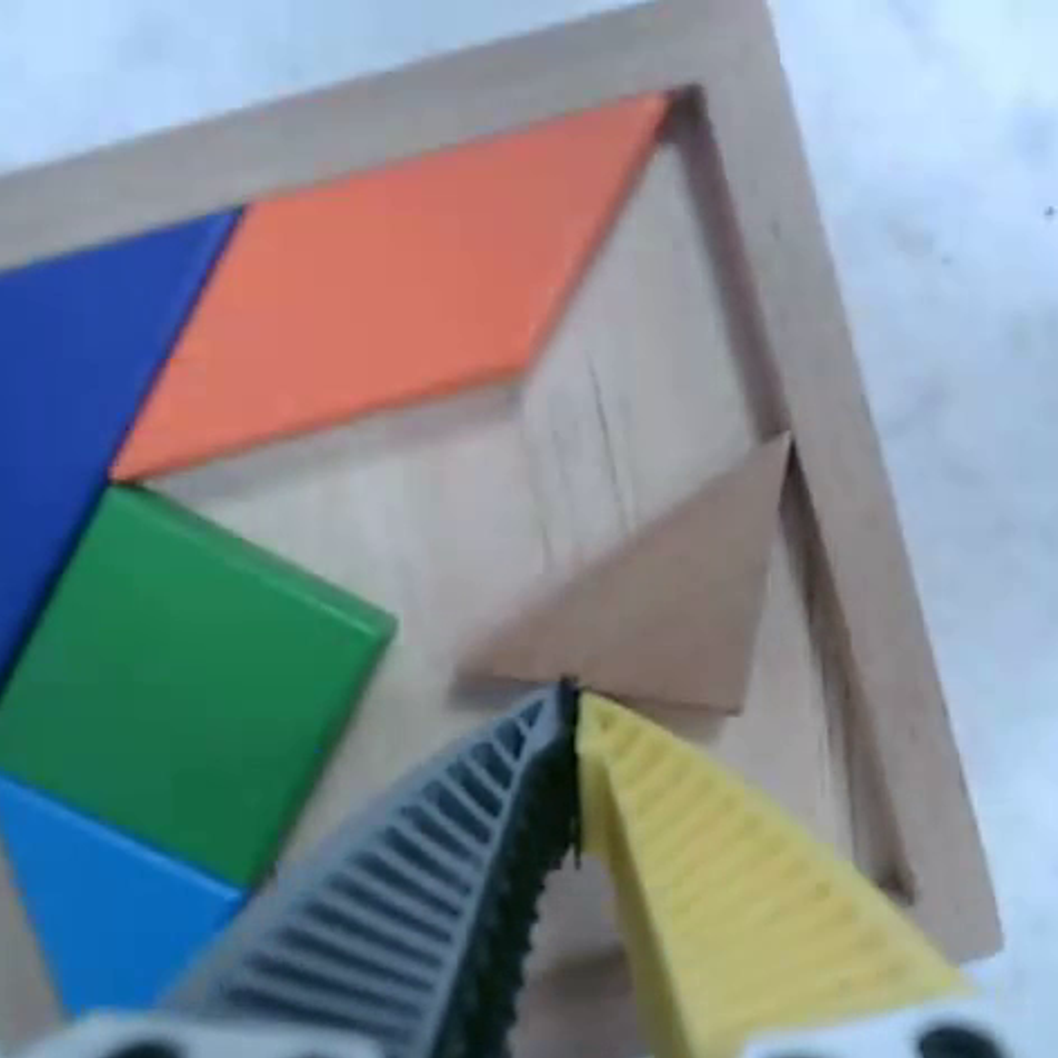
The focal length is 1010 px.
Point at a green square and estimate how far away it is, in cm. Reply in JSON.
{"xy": [184, 684], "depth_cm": 12.1}
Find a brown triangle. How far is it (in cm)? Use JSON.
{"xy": [653, 626], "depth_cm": 12.9}
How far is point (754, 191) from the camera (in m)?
0.122
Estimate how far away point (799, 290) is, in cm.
12.4
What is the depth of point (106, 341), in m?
0.117
